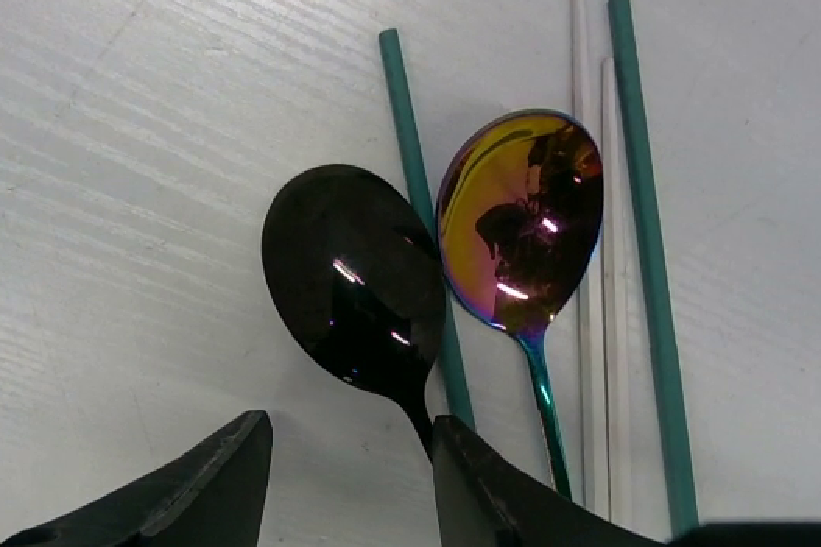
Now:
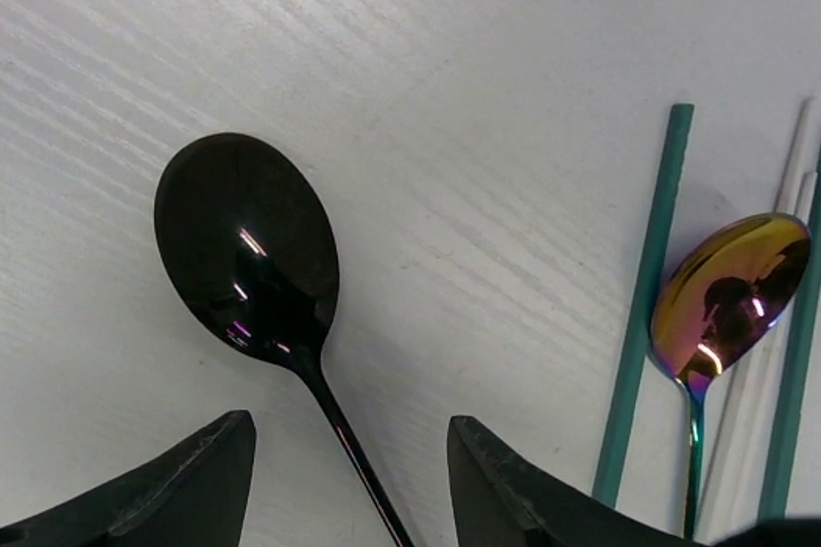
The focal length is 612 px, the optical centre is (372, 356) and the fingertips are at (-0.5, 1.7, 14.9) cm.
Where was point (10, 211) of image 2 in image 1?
out of view
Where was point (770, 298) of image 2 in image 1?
[568, 214]
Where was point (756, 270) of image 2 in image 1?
[518, 188]
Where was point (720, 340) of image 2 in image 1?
[521, 275]
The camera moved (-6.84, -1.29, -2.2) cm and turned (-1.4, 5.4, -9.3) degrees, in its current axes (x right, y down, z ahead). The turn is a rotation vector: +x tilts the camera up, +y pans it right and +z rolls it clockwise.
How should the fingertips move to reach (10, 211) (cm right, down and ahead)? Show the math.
Match in image 1: out of view, so can't triangulate
Estimated depth ≈ 13.6 cm
Right of the camera ≈ -8.2 cm
Down from the camera ≈ -3.3 cm
From the fingertips = (right, down, depth) − fingertips = (-8.2, -3.3, 13.6) − (-0.5, 1.7, 14.9) = (-7.7, -5.0, -1.3) cm
Would closing now pinch that exact spot? no
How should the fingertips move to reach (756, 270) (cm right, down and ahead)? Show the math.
Match in image 1: (518, 188)
Lens distortion: small
Corrected for the turn = (518, 188) rotated by (1.4, -5.4, 9.3) degrees = (485, 196)
Disparity in x = 485 − 756 = -271 px
Pixels from centre = 485 − 372 = 113 px
Depth = (focal length × move right − pixels from centre × move ahead) ÷ disparity = (612 × (-6.84) − 113 × (-2.2)) ÷ (-271) = (-4186.08 − (-248.6)) ÷ (-271) = -3937.48 ÷ (-271) = 14.5 cm
Right of the camera = (x − centre x) × depth ÷ focal length = (756 − 372) × 14.5 ÷ 612 = 9.1 cm
Down from the camera = (y − centre y) × depth ÷ focal length = (270 − 356) × 14.5 ÷ 612 = -2.0 cm
From the fingertips = (right, down, depth) − fingertips = (9.1, -2.0, 14.5) − (-0.5, 1.7, 14.9) = (9.6, -3.7, -0.4) cm
Would closing now pinch that exact spot? no
